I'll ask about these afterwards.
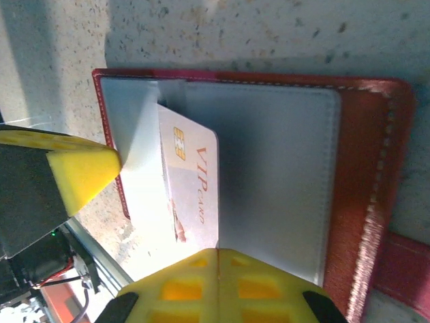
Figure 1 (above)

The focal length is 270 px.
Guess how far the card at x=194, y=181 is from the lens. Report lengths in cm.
Roughly 10.1 cm.
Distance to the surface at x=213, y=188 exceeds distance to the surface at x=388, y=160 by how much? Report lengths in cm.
Roughly 2.6 cm.
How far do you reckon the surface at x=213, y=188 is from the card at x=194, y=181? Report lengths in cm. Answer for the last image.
Roughly 1.2 cm.
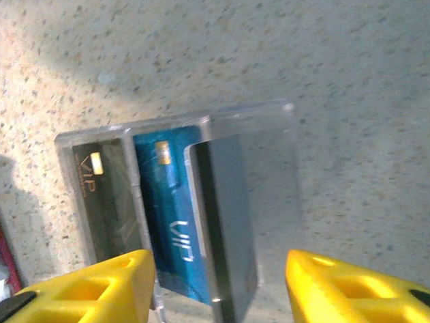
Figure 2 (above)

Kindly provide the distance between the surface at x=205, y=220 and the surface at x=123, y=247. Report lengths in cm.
Roughly 5.2 cm.
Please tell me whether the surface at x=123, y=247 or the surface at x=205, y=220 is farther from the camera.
The surface at x=123, y=247.
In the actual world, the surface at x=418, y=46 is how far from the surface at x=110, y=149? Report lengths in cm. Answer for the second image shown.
Roughly 19.7 cm.
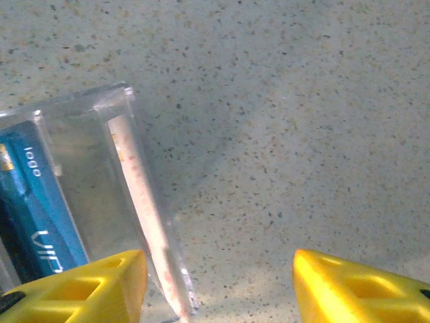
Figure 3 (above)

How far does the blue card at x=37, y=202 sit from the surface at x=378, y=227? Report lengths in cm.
Roughly 26.5 cm.
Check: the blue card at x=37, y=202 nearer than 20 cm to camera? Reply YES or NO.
YES.
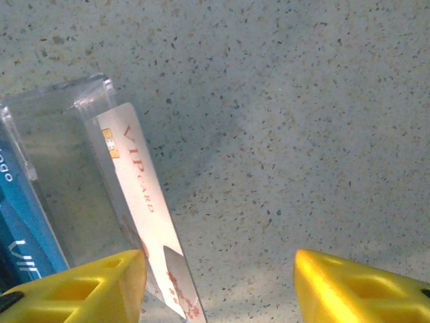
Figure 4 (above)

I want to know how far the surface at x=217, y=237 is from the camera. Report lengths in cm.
Roughly 18.0 cm.
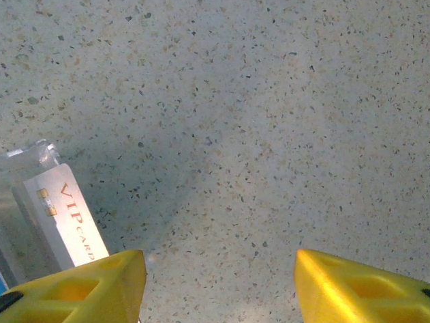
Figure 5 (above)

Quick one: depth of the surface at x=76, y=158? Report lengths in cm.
Roughly 15.5 cm.
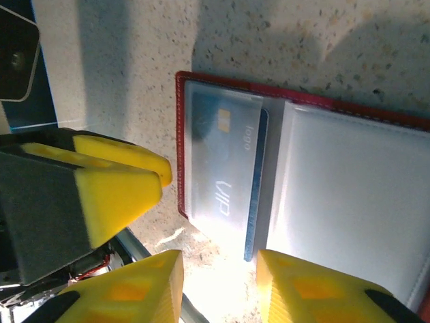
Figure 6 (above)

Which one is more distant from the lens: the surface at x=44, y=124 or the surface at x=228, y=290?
The surface at x=44, y=124.
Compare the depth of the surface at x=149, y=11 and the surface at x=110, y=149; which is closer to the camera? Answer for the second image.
The surface at x=110, y=149.
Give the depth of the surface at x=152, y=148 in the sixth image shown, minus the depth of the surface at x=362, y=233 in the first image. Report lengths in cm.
15.7 cm.
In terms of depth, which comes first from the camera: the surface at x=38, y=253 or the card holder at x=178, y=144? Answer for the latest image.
The surface at x=38, y=253.
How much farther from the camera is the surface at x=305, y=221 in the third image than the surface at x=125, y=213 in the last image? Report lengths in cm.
9.5 cm.
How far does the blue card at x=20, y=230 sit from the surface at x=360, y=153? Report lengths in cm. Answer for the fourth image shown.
Roughly 22.8 cm.
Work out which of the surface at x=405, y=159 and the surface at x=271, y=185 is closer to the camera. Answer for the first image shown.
The surface at x=405, y=159.
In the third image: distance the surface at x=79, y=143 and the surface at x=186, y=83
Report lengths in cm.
Roughly 7.2 cm.
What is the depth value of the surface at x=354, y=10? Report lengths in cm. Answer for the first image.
Roughly 6.3 cm.
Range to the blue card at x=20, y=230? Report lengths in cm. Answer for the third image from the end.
Roughly 9.8 cm.
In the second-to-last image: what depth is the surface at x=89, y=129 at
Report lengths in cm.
Roughly 15.7 cm.
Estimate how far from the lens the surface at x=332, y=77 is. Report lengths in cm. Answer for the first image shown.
Roughly 6.9 cm.
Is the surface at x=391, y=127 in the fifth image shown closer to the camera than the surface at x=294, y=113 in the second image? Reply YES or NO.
NO.
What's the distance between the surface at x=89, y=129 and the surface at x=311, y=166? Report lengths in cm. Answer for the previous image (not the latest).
Roughly 15.5 cm.
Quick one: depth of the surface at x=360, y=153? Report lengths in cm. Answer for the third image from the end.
Roughly 21.7 cm.
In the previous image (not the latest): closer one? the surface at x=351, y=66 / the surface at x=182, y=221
The surface at x=182, y=221.
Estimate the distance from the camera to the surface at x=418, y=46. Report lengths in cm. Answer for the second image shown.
Roughly 16.9 cm.
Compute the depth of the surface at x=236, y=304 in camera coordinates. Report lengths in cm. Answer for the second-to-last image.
Roughly 18.5 cm.
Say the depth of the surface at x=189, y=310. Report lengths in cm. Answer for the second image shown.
Roughly 17.8 cm.
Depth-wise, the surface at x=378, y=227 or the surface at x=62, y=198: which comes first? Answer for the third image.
The surface at x=62, y=198.
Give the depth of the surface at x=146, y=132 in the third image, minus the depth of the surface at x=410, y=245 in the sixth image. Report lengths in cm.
8.1 cm.
